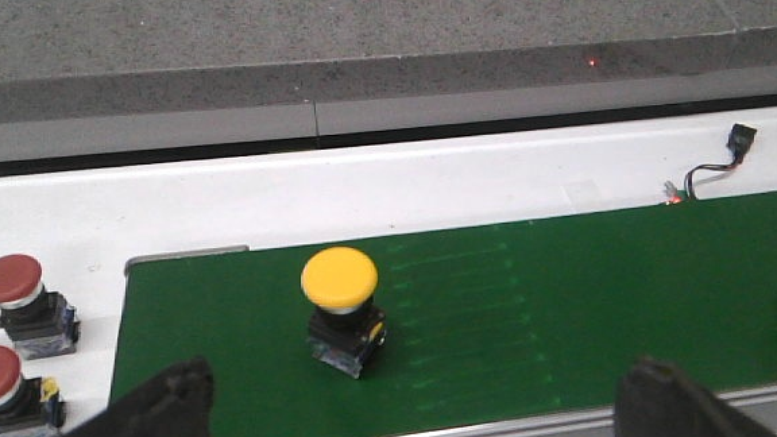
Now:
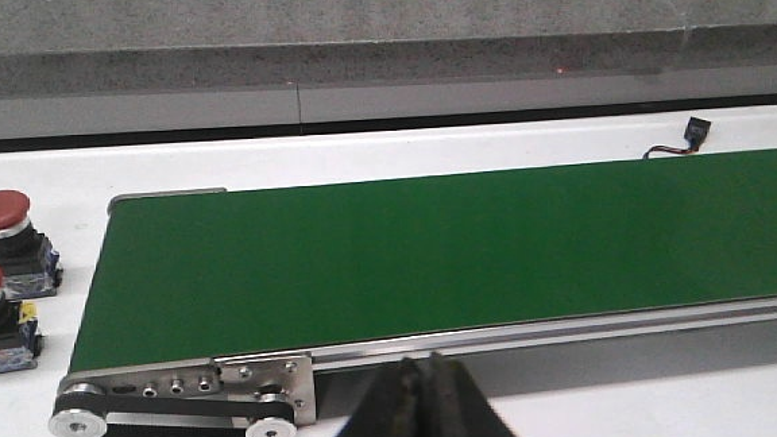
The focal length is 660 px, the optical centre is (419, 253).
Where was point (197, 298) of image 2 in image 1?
[225, 389]
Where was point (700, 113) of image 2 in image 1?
[744, 115]
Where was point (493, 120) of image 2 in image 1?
[522, 127]
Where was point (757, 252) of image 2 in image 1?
out of view
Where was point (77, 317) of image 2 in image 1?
[98, 380]
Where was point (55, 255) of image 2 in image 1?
[71, 310]
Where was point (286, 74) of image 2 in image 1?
[302, 92]
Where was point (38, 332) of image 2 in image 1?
[61, 400]
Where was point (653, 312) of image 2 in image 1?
hidden
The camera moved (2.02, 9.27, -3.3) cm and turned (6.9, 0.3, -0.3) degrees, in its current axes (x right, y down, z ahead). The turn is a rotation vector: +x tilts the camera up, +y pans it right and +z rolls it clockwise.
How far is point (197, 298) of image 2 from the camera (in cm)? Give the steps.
In image 1: (225, 389)
Lens distortion: small
Without the rotation = (225, 389) rotated by (-6.9, -0.3, 0.3) degrees = (214, 474)
Parallax in y = 474 - 298 = 176 px
Pixels from centre = 474 - 253 = 221 px
Depth = (focal length * move down - pixels from centre * move ahead) / parallax = (660 * 9.27 - 221 * (-3.3)) / 176 = (6118.2 - (-729.3)) / 176 = 6847.5 / 176 = 38.9 cm
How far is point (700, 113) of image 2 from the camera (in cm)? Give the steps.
In image 1: (744, 115)
Lens distortion: small
Without the rotation = (744, 115) rotated by (-6.9, -0.3, 0.3) degrees = (735, 198)
Parallax in y = 198 - 113 = 85 px
Pixels from centre = 198 - 253 = -55 px
Depth = (focal length * move down - pixels from centre * move ahead) / parallax = (660 * 9.27 - (-55) * (-3.3)) / 85 = (6118.2 - 181.5) / 85 = 5936.7 / 85 = 69.8 cm
